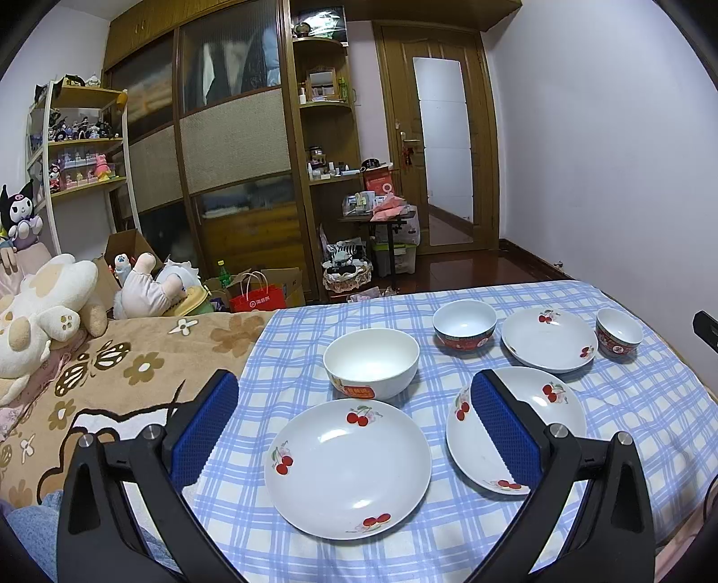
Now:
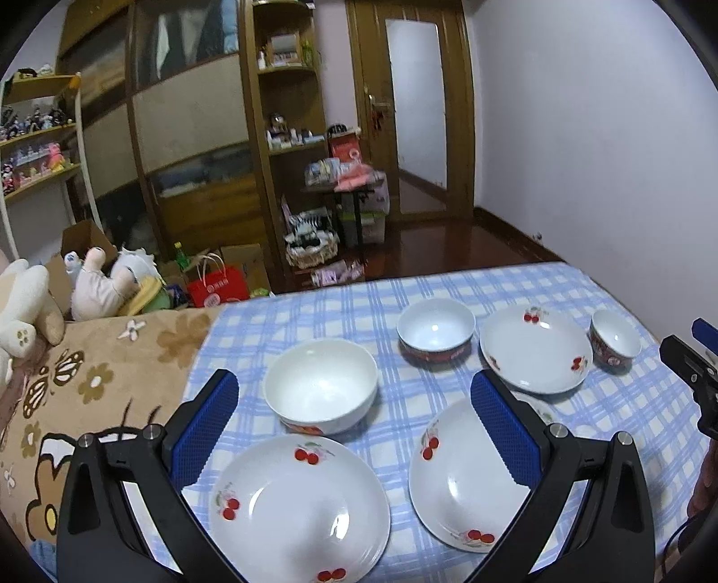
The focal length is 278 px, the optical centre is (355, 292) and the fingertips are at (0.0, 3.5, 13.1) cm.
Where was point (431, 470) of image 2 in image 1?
[464, 429]
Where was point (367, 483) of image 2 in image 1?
[411, 437]
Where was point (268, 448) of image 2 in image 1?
[322, 412]
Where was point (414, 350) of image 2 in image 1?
[447, 338]
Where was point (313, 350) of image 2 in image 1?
[363, 336]
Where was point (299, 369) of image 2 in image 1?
[352, 348]
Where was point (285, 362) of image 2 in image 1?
[339, 344]
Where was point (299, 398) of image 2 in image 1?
[354, 368]
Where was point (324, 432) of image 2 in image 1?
[375, 395]
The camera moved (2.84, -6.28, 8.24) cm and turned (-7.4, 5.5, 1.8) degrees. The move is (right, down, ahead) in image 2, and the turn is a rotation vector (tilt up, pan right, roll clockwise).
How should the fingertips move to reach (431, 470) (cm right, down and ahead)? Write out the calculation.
Same point in image 1: (464, 429)
Lens distortion: too large to triangulate
Estimated depth: about 24.4 cm
Right of the camera: about 8.1 cm
Down from the camera: about 19.0 cm
Offset = (right, down, depth) - fingertips = (8.1, 19.0, 24.4) - (0.0, 3.5, 13.1) = (8.1, 15.5, 11.3) cm
Between the fingers? no
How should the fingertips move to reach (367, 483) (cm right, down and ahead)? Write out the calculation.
Same point in image 1: (411, 437)
Lens distortion: too large to triangulate
Estimated depth: about 22.9 cm
Right of the camera: about 1.2 cm
Down from the camera: about 19.1 cm
Offset = (right, down, depth) - fingertips = (1.2, 19.1, 22.9) - (0.0, 3.5, 13.1) = (1.2, 15.6, 9.8) cm
Between the fingers? no
